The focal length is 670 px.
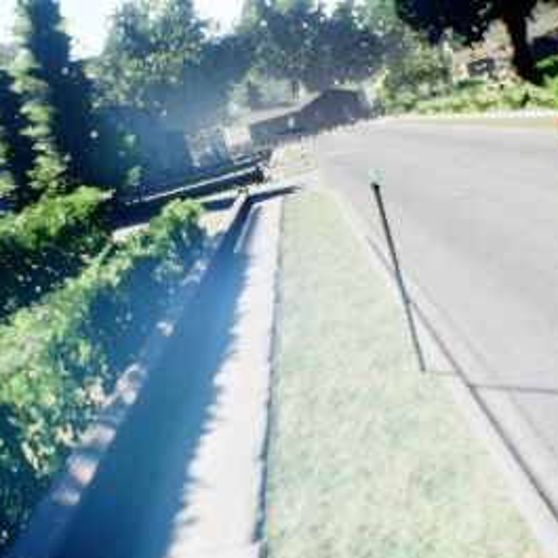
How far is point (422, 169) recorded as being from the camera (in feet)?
86.8

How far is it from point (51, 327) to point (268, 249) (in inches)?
420

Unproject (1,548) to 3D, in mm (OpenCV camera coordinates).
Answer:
(-2391, 2265, 5850)

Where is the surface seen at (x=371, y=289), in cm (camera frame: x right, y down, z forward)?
(152, 11, 1168)

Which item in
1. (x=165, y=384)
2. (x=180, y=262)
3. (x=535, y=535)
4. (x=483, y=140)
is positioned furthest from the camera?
(x=483, y=140)

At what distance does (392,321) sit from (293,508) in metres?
4.41

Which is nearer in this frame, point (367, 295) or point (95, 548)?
point (95, 548)

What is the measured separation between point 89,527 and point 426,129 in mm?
45900

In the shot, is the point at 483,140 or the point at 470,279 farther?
the point at 483,140

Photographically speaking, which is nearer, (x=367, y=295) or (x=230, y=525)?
(x=230, y=525)

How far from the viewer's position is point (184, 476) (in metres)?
6.93

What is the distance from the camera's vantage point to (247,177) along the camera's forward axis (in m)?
42.4

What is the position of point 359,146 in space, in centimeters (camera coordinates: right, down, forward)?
(576, -1000, 4966)

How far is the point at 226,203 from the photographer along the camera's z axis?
113ft

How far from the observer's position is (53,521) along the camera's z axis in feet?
17.0

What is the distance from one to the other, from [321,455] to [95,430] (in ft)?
7.12

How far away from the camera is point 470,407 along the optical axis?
687 centimetres

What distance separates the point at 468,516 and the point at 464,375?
275 centimetres

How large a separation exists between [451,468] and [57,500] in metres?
3.21

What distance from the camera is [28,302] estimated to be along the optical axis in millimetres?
12680

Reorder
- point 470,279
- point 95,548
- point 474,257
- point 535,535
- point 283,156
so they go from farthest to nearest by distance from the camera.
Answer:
point 283,156
point 474,257
point 470,279
point 95,548
point 535,535

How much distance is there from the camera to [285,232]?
19803mm

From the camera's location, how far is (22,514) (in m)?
5.80
